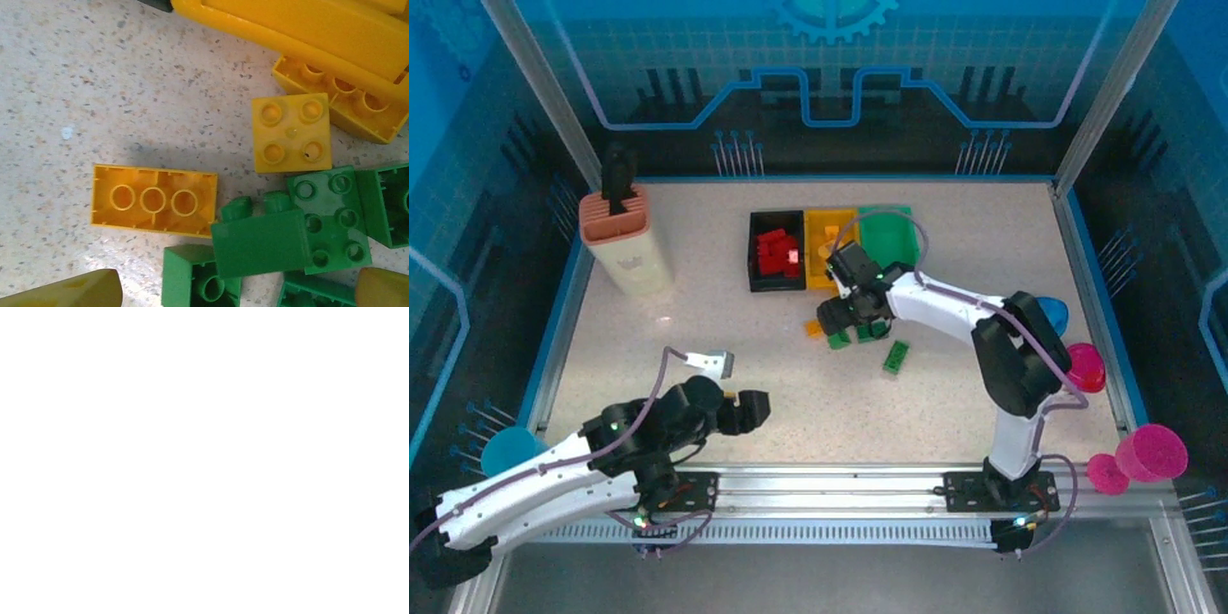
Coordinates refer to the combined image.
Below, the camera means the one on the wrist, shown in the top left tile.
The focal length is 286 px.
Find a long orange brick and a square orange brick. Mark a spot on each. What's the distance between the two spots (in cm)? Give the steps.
Long orange brick: pixel (154, 200), depth ≈ 14.6 cm
Square orange brick: pixel (292, 132), depth ≈ 11.5 cm
Difference across the image ≈ 7.1 cm
Depth difference = 14.6 − 11.5 = 3.1 cm
Total distance = √(difference across the image² + depth difference²) = √(7.1² + 3.1²) = 7.7 cm
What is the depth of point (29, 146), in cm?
17.1
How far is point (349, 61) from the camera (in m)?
0.117
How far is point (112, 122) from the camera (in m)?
0.165
